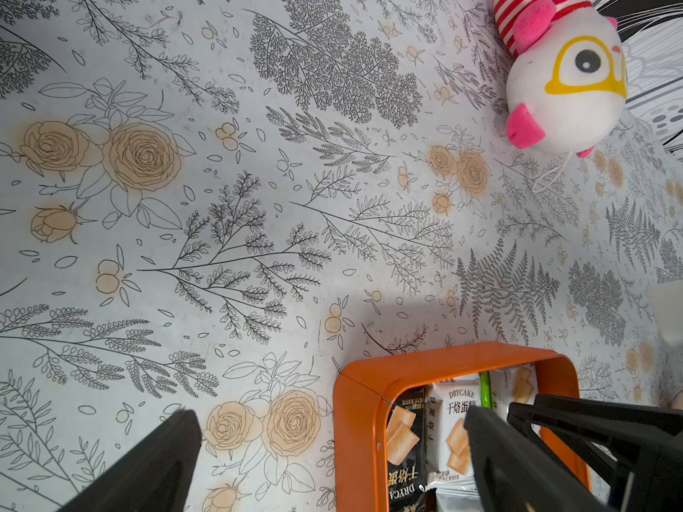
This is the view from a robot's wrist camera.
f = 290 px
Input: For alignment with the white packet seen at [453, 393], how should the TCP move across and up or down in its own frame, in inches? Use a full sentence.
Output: Move the gripper 3.5 in to the right and 3.3 in down.
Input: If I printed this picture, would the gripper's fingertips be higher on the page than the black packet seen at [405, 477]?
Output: Yes.
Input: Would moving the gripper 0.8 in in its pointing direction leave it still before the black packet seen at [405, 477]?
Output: yes
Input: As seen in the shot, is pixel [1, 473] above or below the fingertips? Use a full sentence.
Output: Pixel [1, 473] appears below the fingertips in the shot.
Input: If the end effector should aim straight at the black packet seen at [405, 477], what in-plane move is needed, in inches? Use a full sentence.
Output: The move is 2.0 in to the right and 4.4 in down.
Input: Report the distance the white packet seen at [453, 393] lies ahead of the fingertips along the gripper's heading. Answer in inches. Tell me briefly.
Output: I'd say 3.1 in.
